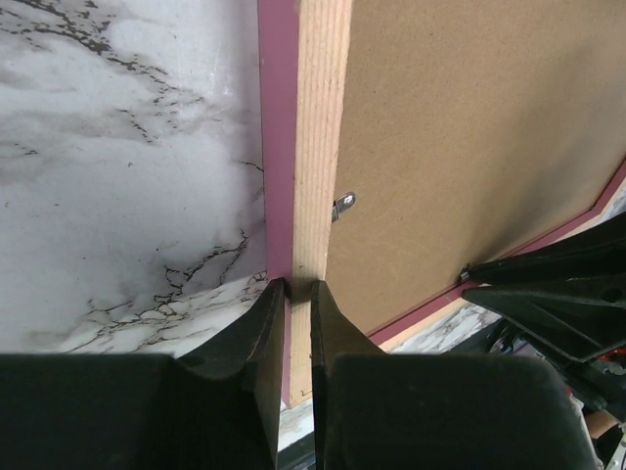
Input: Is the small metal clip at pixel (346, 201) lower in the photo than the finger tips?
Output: No.
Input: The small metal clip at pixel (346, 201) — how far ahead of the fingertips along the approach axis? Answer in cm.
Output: 2.7 centimetres ahead.
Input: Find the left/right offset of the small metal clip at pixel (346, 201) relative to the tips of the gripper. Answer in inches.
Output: That's 0.7 inches to the right.
